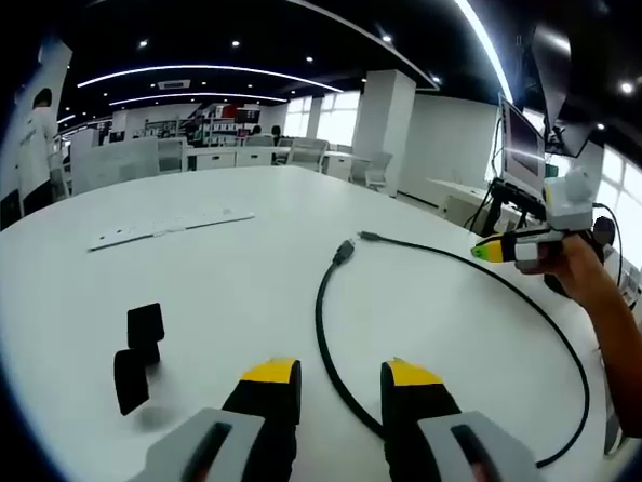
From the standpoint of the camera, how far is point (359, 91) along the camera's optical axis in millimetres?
4795

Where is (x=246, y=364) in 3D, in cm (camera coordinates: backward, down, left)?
(-12.4, 7.8, 4.8)

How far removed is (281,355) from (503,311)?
245 mm

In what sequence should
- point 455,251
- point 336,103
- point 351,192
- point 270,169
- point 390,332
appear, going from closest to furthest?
point 390,332 → point 455,251 → point 351,192 → point 270,169 → point 336,103

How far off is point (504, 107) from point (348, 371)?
2.100 feet

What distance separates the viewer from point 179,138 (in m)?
1.490

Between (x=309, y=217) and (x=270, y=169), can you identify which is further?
(x=270, y=169)

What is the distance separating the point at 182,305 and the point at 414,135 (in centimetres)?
548.8

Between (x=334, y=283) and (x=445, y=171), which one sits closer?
(x=334, y=283)

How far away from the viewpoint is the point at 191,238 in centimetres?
26.7

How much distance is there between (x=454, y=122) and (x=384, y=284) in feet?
16.698

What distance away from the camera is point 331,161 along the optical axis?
2706 millimetres

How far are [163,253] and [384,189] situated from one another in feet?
13.535

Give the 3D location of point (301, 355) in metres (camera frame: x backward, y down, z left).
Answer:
(-0.138, 0.076, 0.014)

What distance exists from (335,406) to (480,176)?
15.732ft

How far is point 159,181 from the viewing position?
1.855ft

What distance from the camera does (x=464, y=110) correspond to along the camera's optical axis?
3.457 meters

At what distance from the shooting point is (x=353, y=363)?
0.135 meters

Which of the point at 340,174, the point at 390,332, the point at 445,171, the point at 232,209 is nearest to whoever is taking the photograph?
the point at 390,332

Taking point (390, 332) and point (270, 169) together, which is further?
point (270, 169)

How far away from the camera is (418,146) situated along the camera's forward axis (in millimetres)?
4486

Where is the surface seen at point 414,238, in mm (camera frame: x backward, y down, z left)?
(-361, -6, -157)

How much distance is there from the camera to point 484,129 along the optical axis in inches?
126.23
